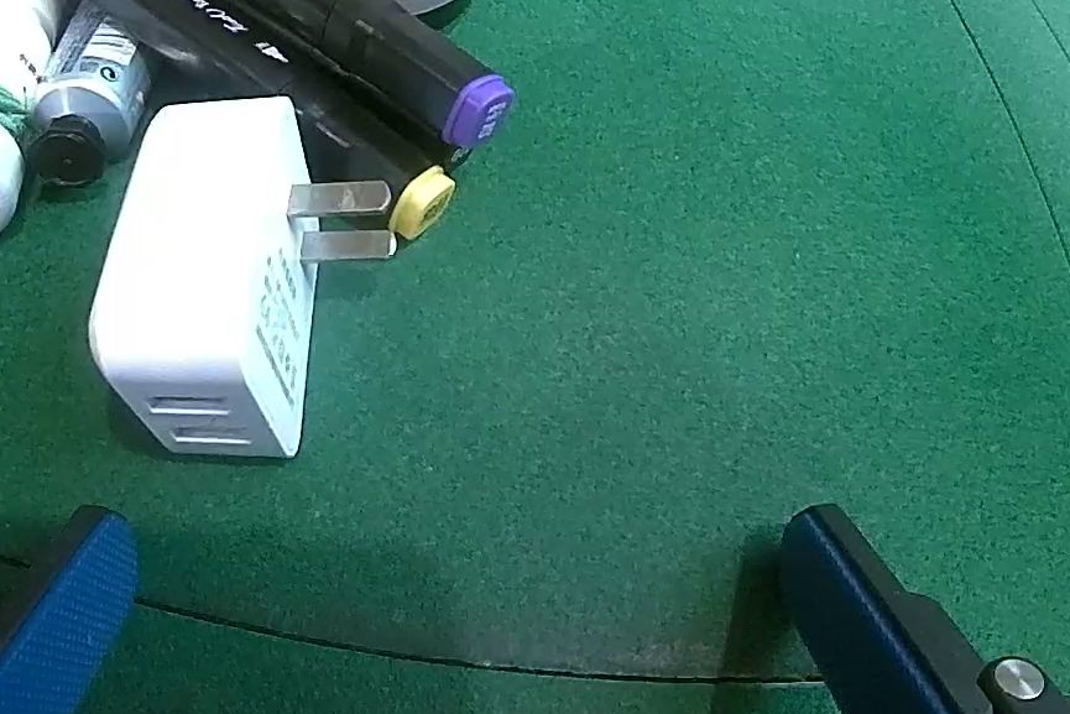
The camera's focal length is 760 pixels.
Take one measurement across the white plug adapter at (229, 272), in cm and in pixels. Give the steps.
Actual span: about 5.1 cm
Opposite edges: (152, 435), (297, 130)
Apparent span = sqrt((297 - 152)^2 + (435 - 130)^2) = 338 px
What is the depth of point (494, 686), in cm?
10.4
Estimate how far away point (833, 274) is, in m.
0.143
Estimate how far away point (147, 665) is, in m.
0.105
